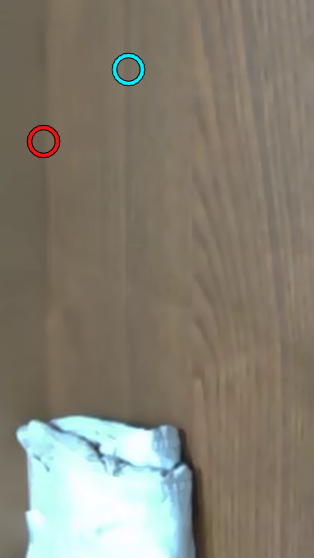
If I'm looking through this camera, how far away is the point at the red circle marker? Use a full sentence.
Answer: In camera coordinates, the point at the red circle marker has a depth of 24.0 inches.
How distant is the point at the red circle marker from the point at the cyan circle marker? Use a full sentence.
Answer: The distance from the point at the cyan circle marker to the point at the red circle marker is 6.6 inches.
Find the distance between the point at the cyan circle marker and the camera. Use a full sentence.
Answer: The z-distance from the camera to the point at the cyan circle marker is 18.5 inches.
